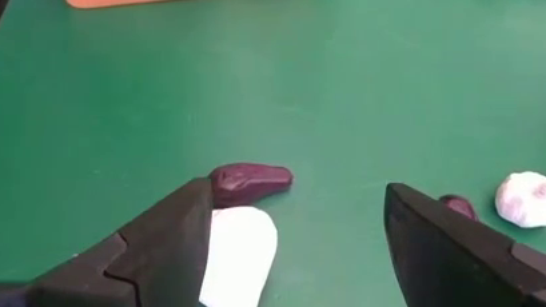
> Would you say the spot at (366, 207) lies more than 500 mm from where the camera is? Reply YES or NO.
NO
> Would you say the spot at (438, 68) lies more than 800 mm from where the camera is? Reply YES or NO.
NO
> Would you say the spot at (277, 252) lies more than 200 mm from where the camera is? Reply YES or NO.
YES
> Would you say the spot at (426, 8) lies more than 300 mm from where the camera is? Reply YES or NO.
YES
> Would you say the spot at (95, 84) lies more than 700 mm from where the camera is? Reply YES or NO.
NO
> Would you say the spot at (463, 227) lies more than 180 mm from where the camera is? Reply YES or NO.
NO
